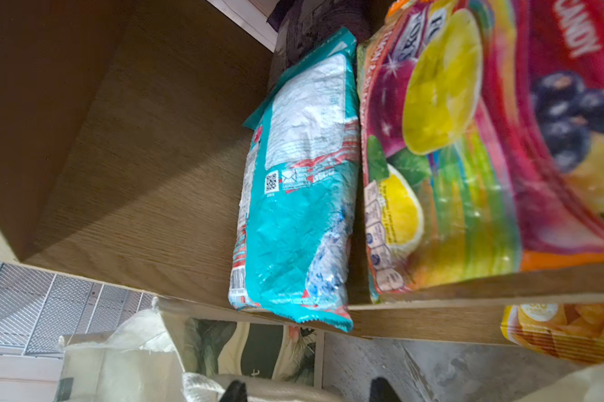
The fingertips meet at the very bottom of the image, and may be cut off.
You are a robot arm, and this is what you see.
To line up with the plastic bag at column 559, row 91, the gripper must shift right.
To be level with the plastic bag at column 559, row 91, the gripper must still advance 2.0 cm.
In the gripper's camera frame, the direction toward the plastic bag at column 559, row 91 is up.
